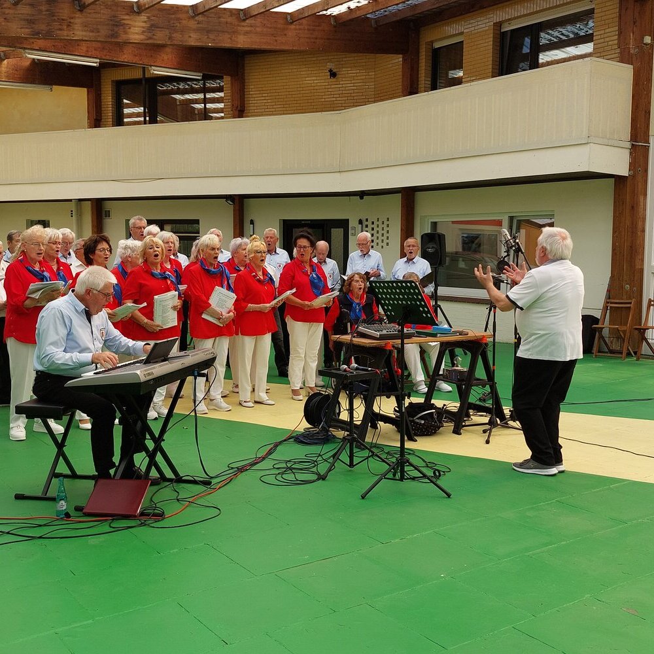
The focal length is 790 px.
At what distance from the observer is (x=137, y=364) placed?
5160mm

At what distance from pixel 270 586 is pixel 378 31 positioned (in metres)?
14.6

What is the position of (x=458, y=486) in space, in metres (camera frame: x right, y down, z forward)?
(0.97, 1.17, 5.80)

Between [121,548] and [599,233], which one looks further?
[599,233]

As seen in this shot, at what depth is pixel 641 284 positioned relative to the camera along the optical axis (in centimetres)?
1309

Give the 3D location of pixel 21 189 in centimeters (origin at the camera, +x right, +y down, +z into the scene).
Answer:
(-816, -366, 2109)

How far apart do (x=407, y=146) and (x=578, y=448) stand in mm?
9426

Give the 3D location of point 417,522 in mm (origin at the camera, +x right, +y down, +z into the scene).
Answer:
(572, 1237, 4988)

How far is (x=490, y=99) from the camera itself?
13.6 meters

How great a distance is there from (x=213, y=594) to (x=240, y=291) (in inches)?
195

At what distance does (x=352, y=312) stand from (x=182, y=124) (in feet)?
36.7

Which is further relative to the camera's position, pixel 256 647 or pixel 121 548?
pixel 121 548

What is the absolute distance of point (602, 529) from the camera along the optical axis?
4.93 m

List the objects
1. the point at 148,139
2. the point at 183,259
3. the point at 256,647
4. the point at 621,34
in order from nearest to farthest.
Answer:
the point at 256,647
the point at 183,259
the point at 621,34
the point at 148,139

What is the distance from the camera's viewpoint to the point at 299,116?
55.4 feet

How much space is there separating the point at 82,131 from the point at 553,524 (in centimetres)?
1780

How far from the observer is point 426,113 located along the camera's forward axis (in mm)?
14758

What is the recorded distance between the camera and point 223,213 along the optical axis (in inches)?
806

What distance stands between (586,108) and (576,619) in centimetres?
1016

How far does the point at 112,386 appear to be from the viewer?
4773mm

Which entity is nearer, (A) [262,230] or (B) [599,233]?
(B) [599,233]

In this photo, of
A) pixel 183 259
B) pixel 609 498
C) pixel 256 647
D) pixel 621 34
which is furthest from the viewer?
pixel 621 34

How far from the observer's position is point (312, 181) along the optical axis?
16984 millimetres
